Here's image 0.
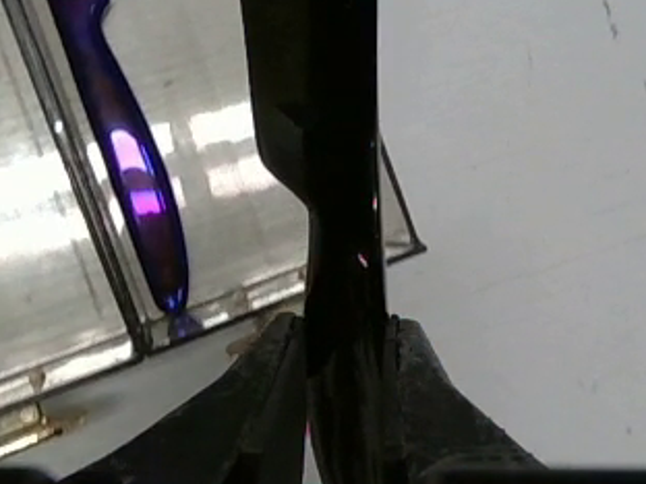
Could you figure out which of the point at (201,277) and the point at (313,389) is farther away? point at (201,277)
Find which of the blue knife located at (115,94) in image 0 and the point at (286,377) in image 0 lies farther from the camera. blue knife located at (115,94) in image 0
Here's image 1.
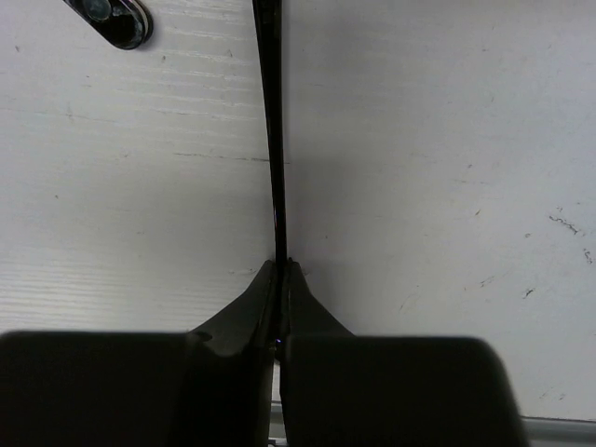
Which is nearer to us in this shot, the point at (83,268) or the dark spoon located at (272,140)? dark spoon located at (272,140)
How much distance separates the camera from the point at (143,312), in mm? 167
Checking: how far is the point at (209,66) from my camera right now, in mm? 103
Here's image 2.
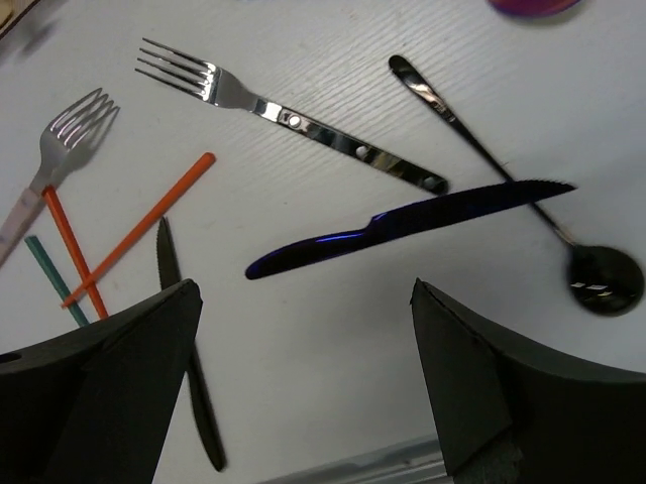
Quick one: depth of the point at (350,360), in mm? 287
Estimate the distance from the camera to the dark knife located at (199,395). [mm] 324
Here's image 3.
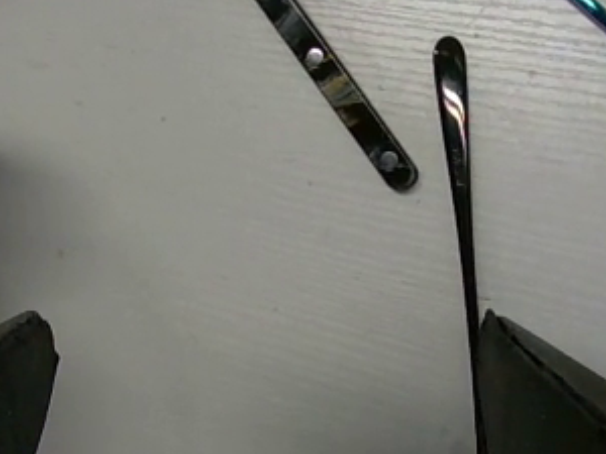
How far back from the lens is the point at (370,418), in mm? 296
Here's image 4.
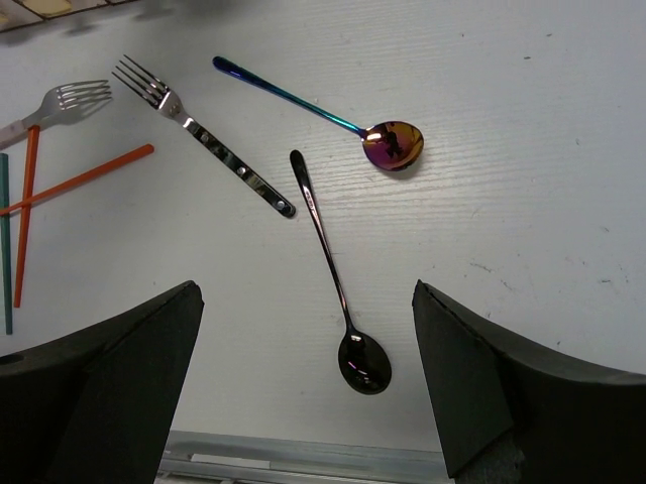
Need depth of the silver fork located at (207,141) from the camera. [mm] 344
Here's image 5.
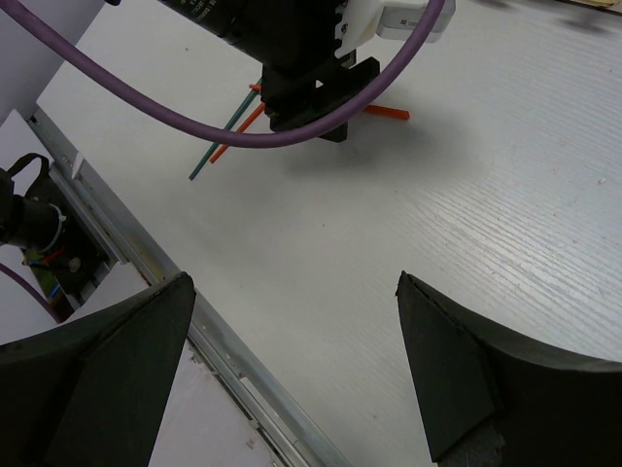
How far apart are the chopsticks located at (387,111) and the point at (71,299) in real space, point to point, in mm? 436
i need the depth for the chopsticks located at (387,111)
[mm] 357
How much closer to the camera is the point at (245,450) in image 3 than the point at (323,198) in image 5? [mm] 54
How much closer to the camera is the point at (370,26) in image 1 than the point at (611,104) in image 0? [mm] 208
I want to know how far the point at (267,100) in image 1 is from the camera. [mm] 108
